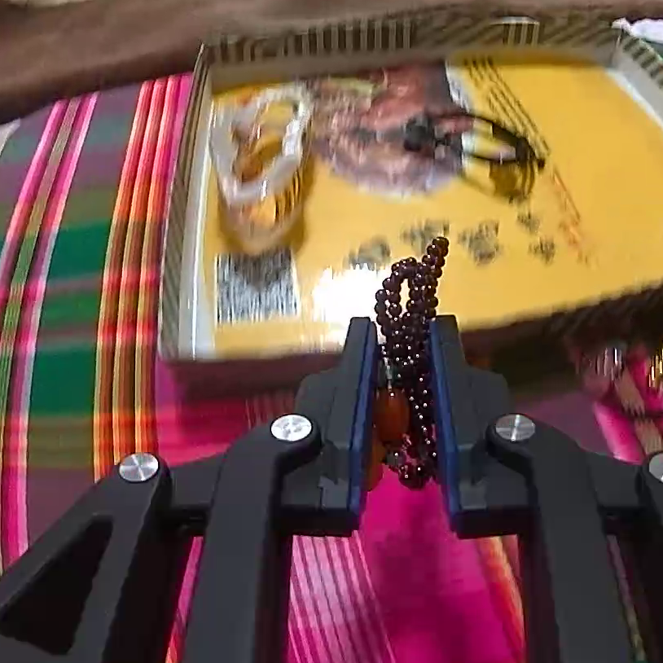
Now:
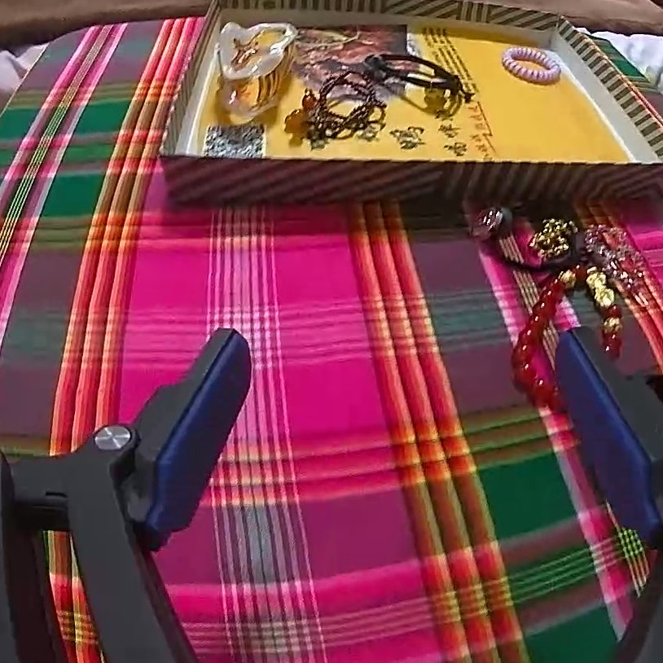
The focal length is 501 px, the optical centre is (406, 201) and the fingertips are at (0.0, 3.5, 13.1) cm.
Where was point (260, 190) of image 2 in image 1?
[304, 376]
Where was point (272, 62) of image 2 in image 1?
[289, 167]
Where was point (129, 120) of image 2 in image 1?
[114, 252]
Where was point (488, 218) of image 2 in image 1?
[603, 363]
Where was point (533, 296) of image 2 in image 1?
[660, 453]
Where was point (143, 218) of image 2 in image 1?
[157, 417]
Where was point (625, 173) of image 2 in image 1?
out of view
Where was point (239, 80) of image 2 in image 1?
[249, 202]
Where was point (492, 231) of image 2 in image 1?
[611, 381]
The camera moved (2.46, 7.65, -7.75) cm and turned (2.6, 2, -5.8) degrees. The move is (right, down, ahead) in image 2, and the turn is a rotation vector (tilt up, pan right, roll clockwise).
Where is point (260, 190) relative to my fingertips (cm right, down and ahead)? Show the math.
Match in image 1: (304, 376)
Lens distortion: small
With the camera's turn undone = (304, 376) rotated by (-2.6, -2, 5.8) degrees = (265, 391)
Disparity in y = 391 - 190 = 201 px
Pixels from centre = 391 - 201 = 190 px
Depth = (focal length × move down - pixels from centre × move ahead) / disparity = (501 × 7.65 - 190 × (-7.75)) / 201 = (3832.65 - (-1472.5)) / 201 = 5305.15 / 201 = 26.4 cm
Right of the camera ≈ -7.9 cm
Down from the camera ≈ -0.6 cm
Offset = (right, down, depth) - fingertips = (-7.9, -0.6, 26.4) - (0.0, 3.5, 13.1) = (-7.9, -4.1, 13.3) cm
Is that point where the fingertips would close? no
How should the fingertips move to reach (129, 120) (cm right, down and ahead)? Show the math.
Match in image 1: (114, 252)
Lens distortion: too large to triangulate
Depth ≈ 29.9 cm
Right of the camera ≈ -18.7 cm
Down from the camera ≈ -5.5 cm
Offset = (right, down, depth) - fingertips = (-18.7, -5.5, 29.9) - (0.0, 3.5, 13.1) = (-18.7, -9.0, 16.8) cm
Is that point where the fingertips would close? no
